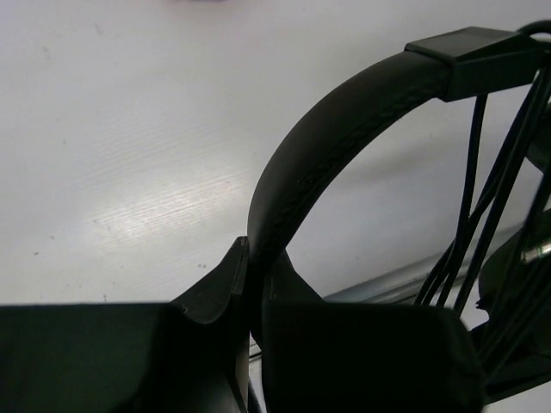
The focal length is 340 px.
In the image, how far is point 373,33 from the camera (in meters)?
0.399

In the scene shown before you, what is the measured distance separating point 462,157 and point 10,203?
53.2 cm

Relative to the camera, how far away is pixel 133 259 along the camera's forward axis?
38.9 cm

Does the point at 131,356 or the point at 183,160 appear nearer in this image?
the point at 131,356

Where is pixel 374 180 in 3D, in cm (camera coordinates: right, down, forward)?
(11.7, -3.5, 40.2)

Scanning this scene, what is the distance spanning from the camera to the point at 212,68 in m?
0.390

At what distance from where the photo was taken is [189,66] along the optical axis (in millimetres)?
389

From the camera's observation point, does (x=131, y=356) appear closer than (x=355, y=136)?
Yes

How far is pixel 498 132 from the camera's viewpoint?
1.341 ft

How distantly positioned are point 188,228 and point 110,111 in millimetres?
161

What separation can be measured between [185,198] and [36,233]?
0.571 feet

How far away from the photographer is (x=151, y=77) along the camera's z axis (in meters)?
0.387

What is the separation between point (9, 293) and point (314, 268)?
1.152 ft

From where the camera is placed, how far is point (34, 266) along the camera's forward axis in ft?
1.256

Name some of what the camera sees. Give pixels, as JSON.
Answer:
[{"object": "thin dark cable", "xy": [469, 202]}]

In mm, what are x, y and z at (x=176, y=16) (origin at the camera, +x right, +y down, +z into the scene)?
(-115, -223, 387)

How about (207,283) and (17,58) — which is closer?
(207,283)

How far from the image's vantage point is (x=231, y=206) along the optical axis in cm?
39.4
